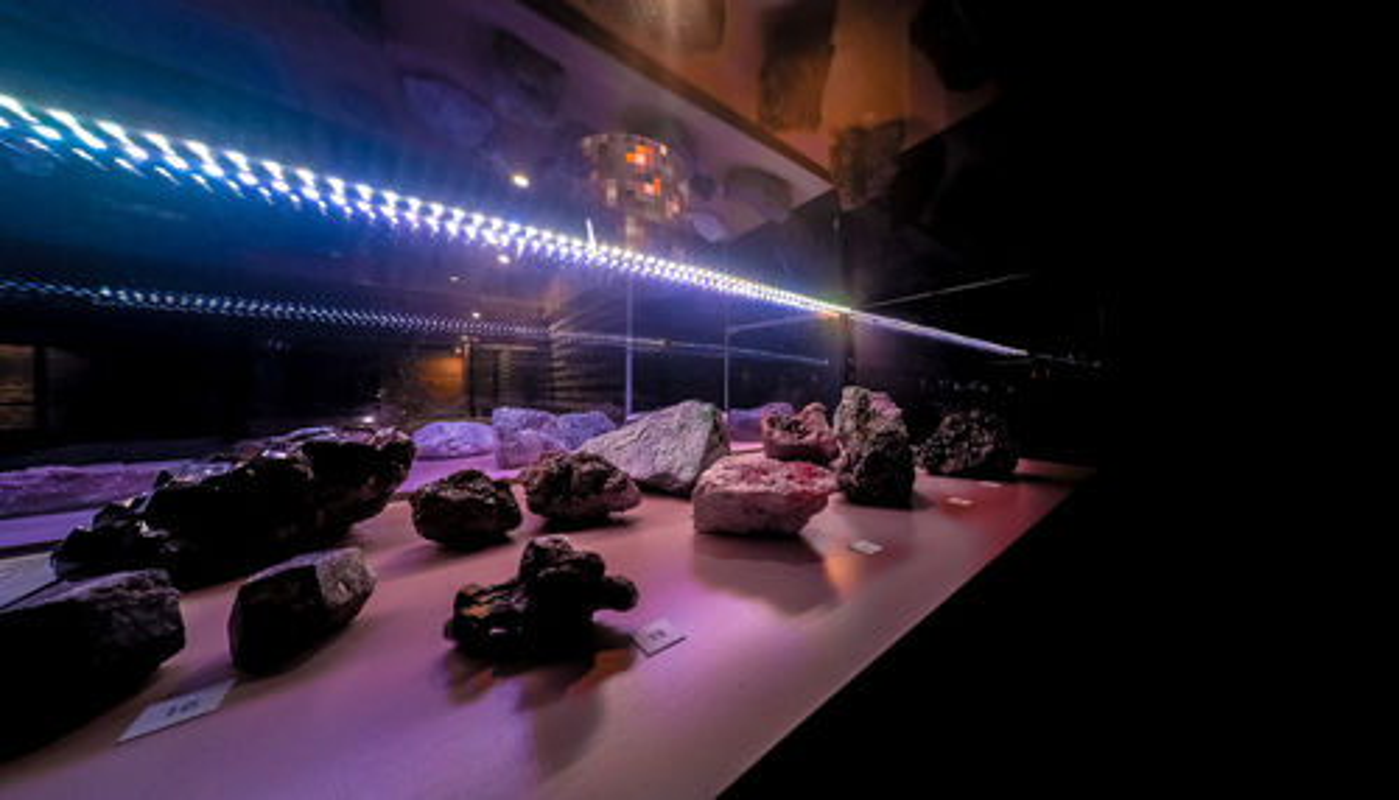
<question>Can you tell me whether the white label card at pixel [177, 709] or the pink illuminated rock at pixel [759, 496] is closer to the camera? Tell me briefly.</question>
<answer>I'd say the white label card.</answer>
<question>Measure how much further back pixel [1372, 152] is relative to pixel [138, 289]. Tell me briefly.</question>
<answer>I'd say 6.1 cm.</answer>
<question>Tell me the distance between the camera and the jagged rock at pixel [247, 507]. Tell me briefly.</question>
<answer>27.3 cm or so.</answer>
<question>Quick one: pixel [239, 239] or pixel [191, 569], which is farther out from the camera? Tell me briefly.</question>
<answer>Pixel [239, 239].</answer>
